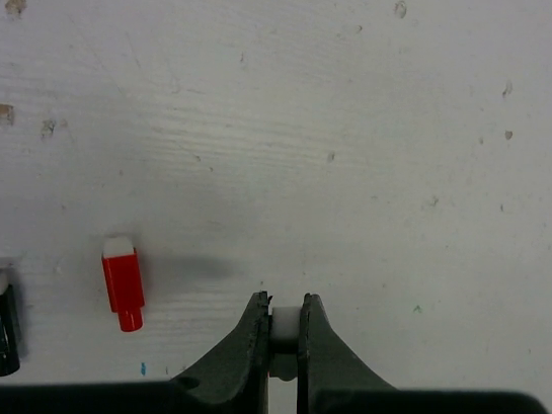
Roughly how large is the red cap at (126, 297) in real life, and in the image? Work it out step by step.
Physical size ≈ 3.9 cm
Endpoints: (116, 238), (132, 330)
Size in the image = √((132 − 116)² + (330 − 238)²) = 93 px
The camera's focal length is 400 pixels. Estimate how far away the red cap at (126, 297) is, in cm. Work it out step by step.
Distance from the camera = focal length × physical size ÷ size in the image = 400 × 3.9 ÷ 93 = 16.8 cm
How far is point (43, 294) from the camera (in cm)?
15.7
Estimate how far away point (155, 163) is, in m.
0.165
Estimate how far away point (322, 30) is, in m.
0.184
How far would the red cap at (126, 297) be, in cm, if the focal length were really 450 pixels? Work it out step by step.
Distance from the camera = focal length × physical size ÷ size in the image = 450 × 3.9 ÷ 93 = 18.9 cm
